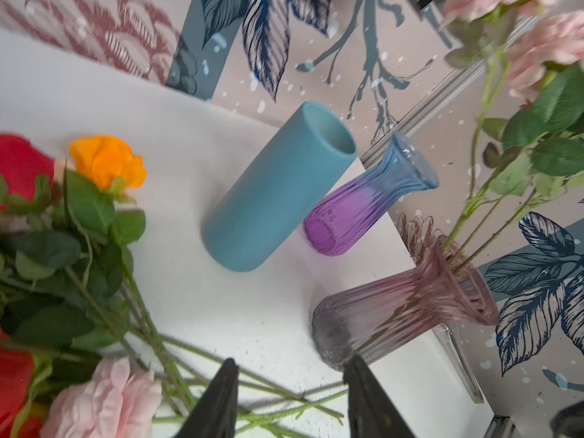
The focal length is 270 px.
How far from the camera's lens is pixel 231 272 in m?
0.363

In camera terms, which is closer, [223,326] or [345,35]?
[223,326]

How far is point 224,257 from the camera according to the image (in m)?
0.342

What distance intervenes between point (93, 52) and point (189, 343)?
43.1cm

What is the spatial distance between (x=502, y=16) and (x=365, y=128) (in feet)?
1.931

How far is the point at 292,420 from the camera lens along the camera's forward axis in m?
0.314

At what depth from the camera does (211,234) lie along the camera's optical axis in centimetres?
34.3

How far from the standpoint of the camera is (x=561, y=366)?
55.9 centimetres

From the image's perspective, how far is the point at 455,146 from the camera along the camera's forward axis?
0.726 metres

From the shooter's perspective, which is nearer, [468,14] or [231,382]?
[231,382]

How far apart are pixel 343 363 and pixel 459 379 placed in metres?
0.388

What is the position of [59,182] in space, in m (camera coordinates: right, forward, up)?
(-0.214, 0.244, 0.031)

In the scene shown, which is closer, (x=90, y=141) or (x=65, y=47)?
(x=90, y=141)

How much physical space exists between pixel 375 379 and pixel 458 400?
24.53 inches

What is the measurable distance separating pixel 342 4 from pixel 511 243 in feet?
2.014

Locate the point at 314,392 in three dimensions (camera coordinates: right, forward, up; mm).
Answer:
(30, 350, -212)

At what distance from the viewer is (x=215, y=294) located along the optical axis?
0.333m

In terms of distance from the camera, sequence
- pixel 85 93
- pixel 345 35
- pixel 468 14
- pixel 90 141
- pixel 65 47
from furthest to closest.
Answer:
1. pixel 345 35
2. pixel 65 47
3. pixel 85 93
4. pixel 90 141
5. pixel 468 14

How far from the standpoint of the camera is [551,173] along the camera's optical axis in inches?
9.22

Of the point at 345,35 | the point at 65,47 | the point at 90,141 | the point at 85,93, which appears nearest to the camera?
the point at 90,141

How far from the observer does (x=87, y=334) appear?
0.731 ft

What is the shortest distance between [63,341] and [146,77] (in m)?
0.420

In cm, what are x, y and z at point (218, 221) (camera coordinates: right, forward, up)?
(-9.1, 33.1, -0.3)
